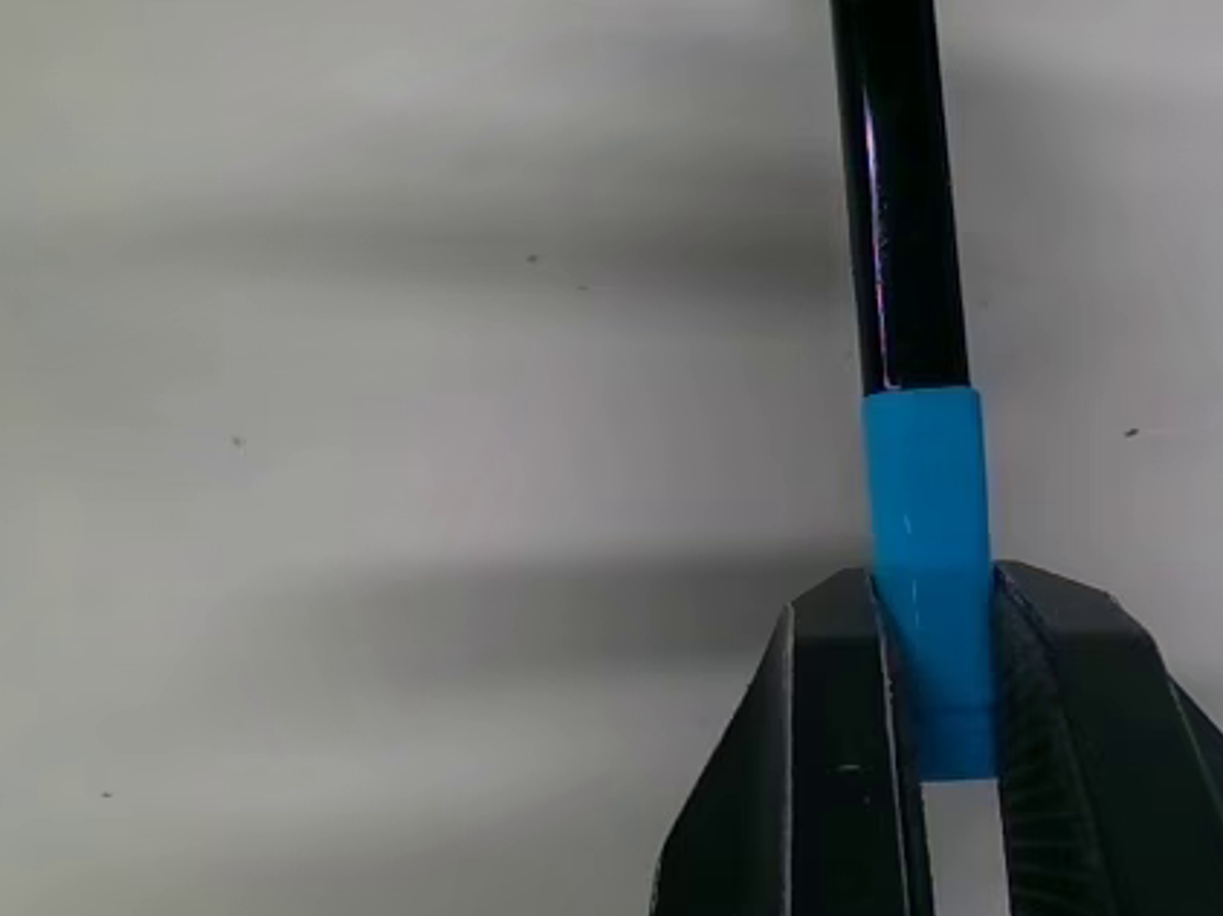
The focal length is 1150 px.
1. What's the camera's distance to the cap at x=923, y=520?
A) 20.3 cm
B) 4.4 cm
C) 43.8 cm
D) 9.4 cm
D) 9.4 cm
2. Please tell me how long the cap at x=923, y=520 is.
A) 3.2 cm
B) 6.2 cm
A) 3.2 cm
